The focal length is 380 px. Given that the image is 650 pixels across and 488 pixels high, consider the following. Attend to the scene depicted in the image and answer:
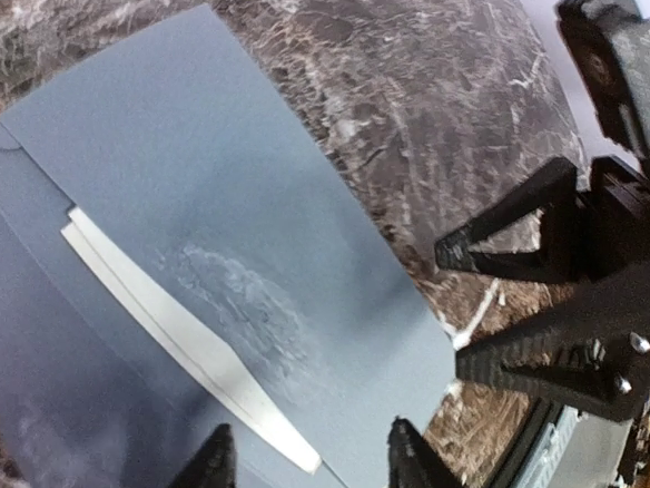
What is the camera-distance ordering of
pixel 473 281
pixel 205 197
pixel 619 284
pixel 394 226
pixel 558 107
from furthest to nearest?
pixel 558 107
pixel 473 281
pixel 394 226
pixel 205 197
pixel 619 284

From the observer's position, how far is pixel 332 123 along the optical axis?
16.6 cm

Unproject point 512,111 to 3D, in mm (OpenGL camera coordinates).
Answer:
(163, 112, -290)

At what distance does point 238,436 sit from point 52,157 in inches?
4.50

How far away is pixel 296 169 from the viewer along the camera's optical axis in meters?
0.15

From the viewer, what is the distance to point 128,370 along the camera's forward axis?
0.346 ft

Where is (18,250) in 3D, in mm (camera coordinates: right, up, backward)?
(-92, -2, -89)

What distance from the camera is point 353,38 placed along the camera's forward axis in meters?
0.18

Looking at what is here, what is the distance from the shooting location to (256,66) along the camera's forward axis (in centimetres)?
14.4

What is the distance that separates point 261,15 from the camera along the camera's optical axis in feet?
0.49

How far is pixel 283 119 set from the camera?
0.490 ft

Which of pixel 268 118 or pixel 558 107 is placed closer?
pixel 268 118

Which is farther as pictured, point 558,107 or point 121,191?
point 558,107

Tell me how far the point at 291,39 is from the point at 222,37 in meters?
0.04

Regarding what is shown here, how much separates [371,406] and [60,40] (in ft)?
0.64

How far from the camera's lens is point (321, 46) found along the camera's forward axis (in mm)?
168

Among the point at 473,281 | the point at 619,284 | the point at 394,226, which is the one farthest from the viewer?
the point at 473,281

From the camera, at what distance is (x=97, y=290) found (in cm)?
10.3

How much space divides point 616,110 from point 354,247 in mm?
117

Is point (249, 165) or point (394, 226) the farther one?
point (394, 226)

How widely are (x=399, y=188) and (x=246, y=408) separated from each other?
0.12 metres

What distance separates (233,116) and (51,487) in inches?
5.84

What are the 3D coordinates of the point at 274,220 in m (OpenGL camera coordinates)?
(-0.019, 0.009, -0.142)
